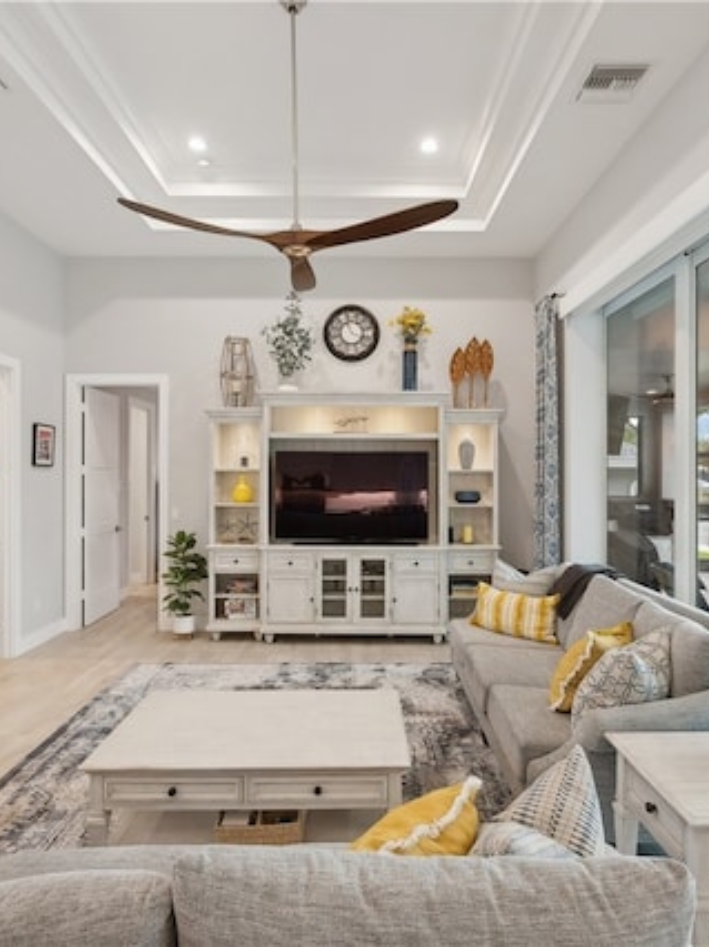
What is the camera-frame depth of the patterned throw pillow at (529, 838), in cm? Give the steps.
Edges: (470, 854), (576, 856)
Physical span across the line of sight ≈ 18.2 cm
Span in pixels = √((576 - 470)² + (856 - 854)²) = 106 px
Focal length ≈ 620 px
Distance from the camera = focal length · physical span / span in pixels = 620 · 18.2 / 106 = 106.5 cm
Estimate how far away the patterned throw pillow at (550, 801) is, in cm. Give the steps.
Edges: (471, 850), (613, 850)
Physical span across the line of sight ≈ 27.5 cm
Span in pixels = 613 - 471 = 142 px
Distance from the camera = focal length · physical span / span in pixels = 620 · 27.5 / 142 = 120.1 cm
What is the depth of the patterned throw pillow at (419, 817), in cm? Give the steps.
Edges: (352, 845), (479, 794)
Physical span across the line of sight ≈ 26.3 cm
Span in pixels = √((479 - 352)² + (845 - 794)²) = 137 px
Distance from the camera = focal length · physical span / span in pixels = 620 · 26.3 / 137 = 119.0 cm
